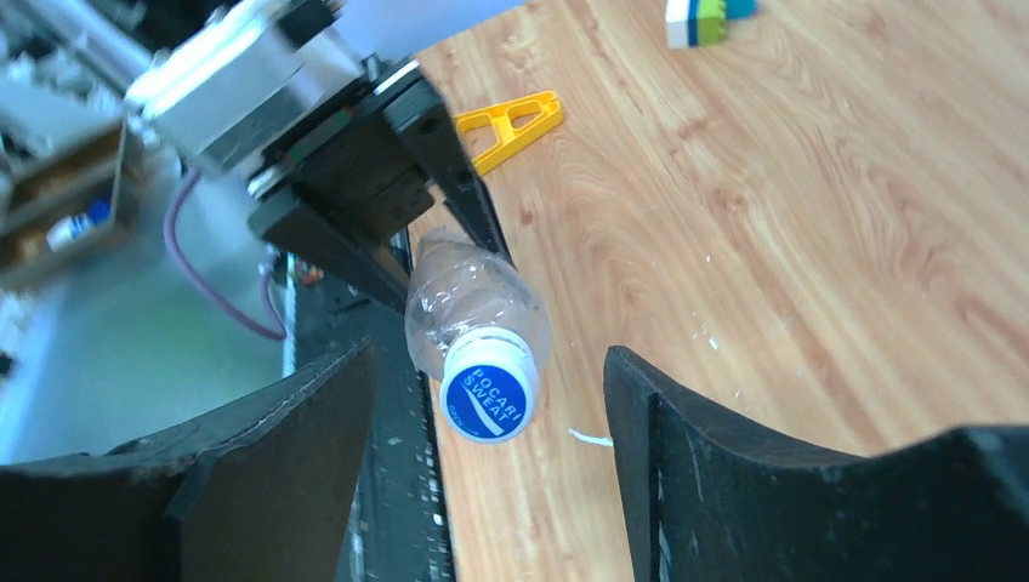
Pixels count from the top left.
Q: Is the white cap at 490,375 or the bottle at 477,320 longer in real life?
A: The bottle
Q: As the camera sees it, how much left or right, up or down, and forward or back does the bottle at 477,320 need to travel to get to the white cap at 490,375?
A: 0.6 centimeters right, then 1.4 centimeters down, then 3.6 centimeters back
